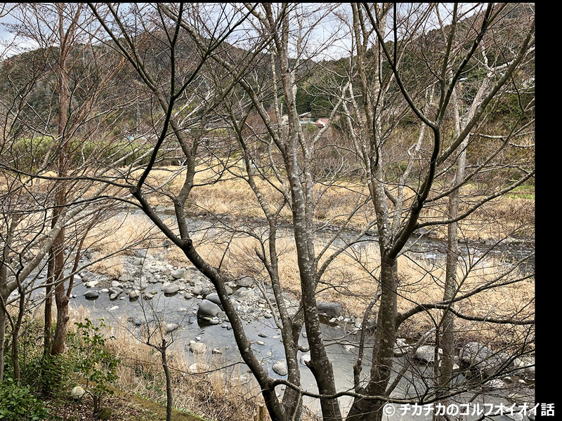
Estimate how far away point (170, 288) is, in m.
7.139
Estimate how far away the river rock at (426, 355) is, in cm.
484.4
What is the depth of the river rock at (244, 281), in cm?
765.6
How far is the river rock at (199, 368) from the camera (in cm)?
443.4
